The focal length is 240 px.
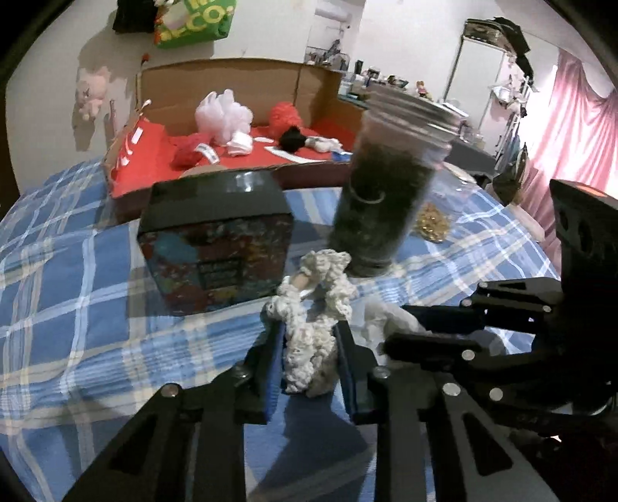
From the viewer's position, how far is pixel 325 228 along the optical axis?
20.3cm

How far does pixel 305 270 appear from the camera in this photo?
13.7cm

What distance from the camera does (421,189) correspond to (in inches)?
4.93

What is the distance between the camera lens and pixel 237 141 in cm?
26.0

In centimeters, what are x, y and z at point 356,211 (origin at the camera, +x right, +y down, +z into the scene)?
(2.9, -3.6, 14.5)

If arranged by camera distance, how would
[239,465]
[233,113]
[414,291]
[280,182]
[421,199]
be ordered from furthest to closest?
[233,113], [280,182], [414,291], [421,199], [239,465]

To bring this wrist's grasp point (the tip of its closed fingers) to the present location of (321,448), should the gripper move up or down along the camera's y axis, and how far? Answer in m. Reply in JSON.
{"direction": "down", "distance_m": 0.050}

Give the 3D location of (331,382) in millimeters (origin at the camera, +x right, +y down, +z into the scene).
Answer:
(11, 55, 105)

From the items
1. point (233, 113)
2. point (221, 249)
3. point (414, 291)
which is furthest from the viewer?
point (233, 113)

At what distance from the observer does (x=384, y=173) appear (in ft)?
0.396

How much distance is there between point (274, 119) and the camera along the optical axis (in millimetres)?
333

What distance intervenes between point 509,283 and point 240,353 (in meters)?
0.187

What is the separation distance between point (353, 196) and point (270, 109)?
35.2 cm

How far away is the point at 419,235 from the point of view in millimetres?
228

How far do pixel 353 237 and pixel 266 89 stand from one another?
0.364 meters

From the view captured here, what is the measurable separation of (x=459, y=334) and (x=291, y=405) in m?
0.117

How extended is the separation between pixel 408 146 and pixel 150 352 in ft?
0.562

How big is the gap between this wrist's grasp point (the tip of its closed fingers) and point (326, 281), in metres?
0.029

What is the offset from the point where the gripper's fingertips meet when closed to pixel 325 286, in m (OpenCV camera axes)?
(0.010, -0.024, 0.005)

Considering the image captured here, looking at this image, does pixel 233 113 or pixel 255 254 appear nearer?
pixel 255 254

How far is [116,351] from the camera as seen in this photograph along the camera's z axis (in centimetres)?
8.9

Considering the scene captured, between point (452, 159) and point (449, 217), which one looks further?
point (452, 159)

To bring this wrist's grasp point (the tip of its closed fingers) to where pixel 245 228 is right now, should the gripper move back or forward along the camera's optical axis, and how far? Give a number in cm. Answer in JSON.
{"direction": "back", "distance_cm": 3.5}

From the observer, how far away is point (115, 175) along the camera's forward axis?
0.401 feet

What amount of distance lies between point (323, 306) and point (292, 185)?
12.4cm

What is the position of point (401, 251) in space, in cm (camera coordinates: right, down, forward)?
(8.2, -1.5, 20.1)

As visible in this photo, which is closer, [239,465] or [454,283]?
[239,465]
